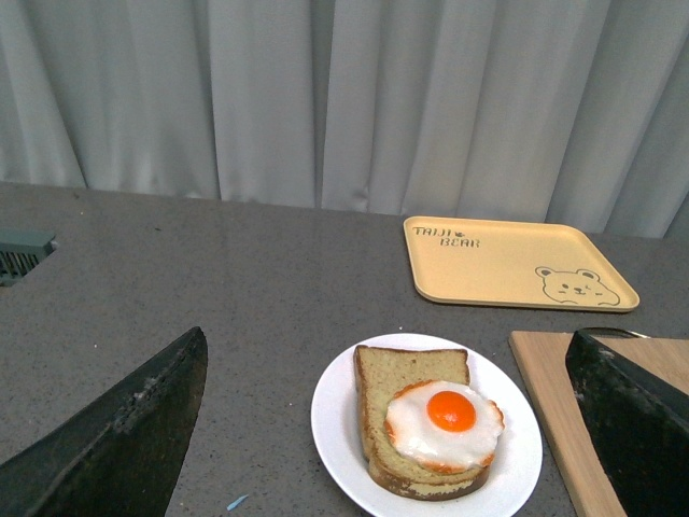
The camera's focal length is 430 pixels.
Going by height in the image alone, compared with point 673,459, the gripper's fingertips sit higher.
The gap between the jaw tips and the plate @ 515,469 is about 30.5 centimetres.
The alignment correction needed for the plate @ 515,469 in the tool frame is 12.8 centimetres to the right and 24.1 centimetres down.
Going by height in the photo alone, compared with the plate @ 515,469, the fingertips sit higher.
